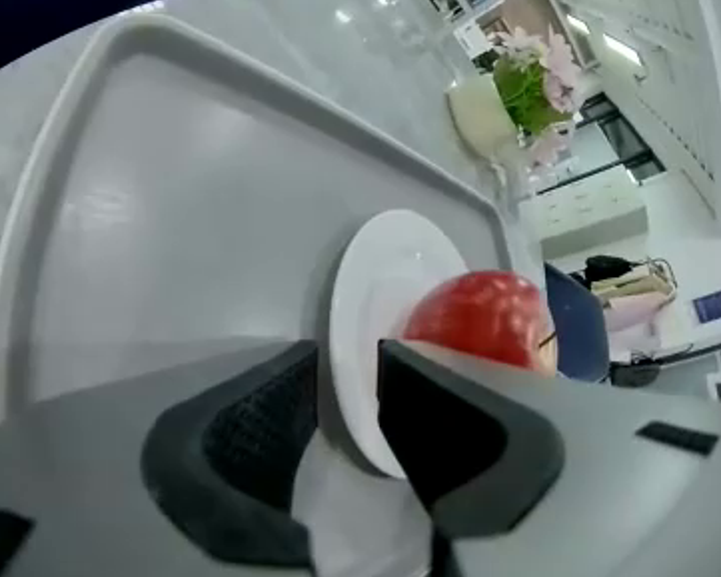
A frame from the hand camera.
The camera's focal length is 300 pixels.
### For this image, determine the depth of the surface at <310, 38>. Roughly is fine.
18 centimeters

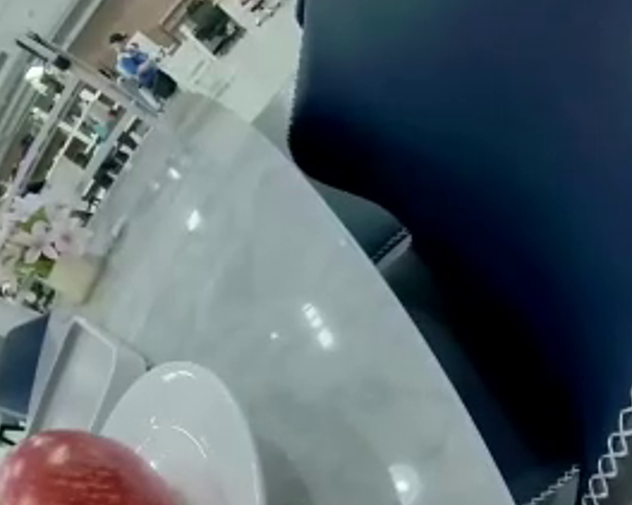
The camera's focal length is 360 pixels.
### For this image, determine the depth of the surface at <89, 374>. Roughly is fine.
32 centimeters

